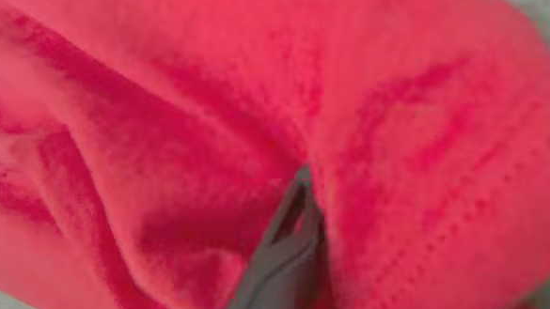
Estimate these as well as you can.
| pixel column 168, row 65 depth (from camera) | 5.0 inches |
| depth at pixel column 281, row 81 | 4.1 inches |
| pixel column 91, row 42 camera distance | 5.3 inches |
